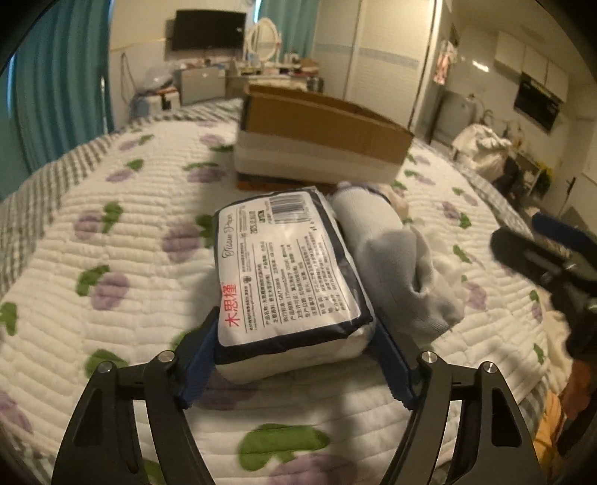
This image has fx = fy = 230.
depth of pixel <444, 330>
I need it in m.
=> 0.108 m
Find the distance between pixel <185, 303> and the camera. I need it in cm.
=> 16.7 cm
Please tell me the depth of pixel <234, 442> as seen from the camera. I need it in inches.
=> 3.6 in
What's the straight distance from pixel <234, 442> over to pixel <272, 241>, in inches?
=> 4.7 in
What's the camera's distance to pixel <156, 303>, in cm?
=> 16.3 cm
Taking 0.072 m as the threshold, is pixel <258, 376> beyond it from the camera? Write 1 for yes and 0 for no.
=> 1
